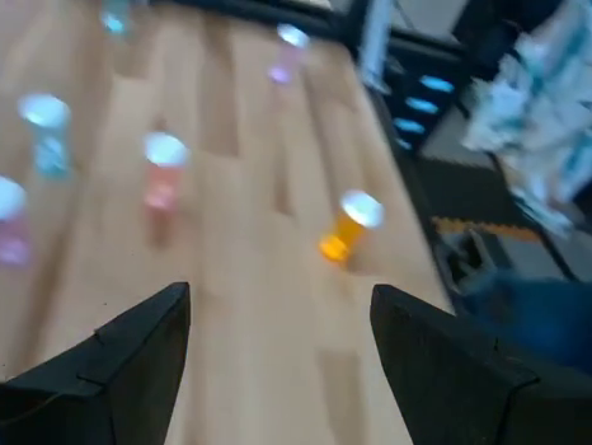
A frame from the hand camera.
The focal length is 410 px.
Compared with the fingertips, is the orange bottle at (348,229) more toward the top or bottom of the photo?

top

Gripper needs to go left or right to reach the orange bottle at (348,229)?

right

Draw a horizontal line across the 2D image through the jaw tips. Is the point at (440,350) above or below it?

below

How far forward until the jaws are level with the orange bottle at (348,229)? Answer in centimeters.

21.1

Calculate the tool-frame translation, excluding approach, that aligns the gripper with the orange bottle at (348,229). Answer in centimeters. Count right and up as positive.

[6.6, -5.3]

